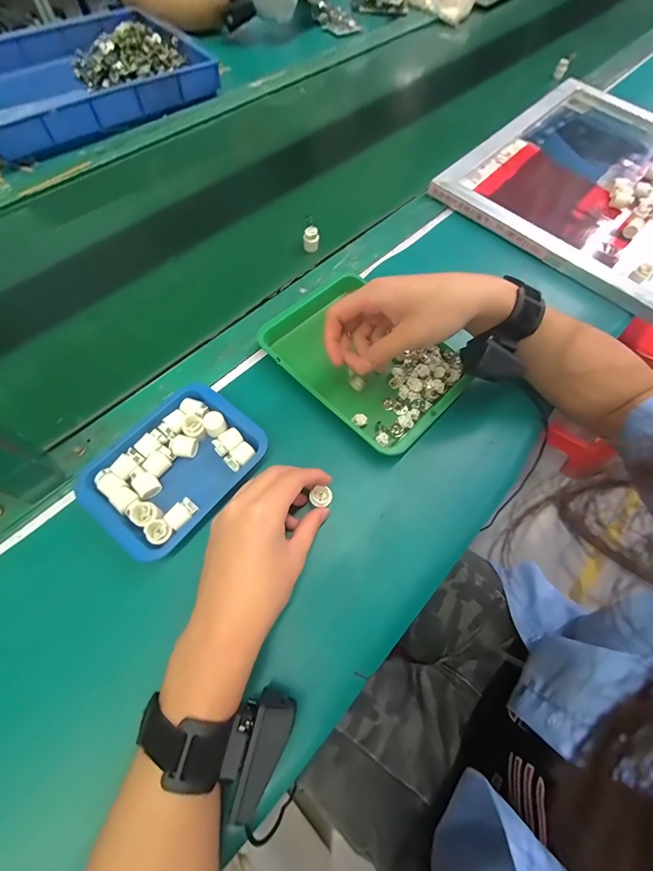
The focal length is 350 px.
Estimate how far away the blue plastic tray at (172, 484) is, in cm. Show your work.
Endpoints: (107, 532), (233, 405)
Actual size ≈ 17.4 cm
Size in pixels = √((233 − 107)² + (532 − 405)²) = 179 px
Distance from the camera = focal length × actual size ÷ size in pixels = 350 × 17.4 ÷ 179 = 34.0 cm
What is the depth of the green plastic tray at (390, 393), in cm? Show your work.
Endpoints: (297, 303), (434, 422)
Actual size ≈ 21.7 cm
Size in pixels = √((434 − 297)² + (422 − 303)²) = 181 px
Distance from the camera = focal length × actual size ÷ size in pixels = 350 × 21.7 ÷ 181 = 42.0 cm
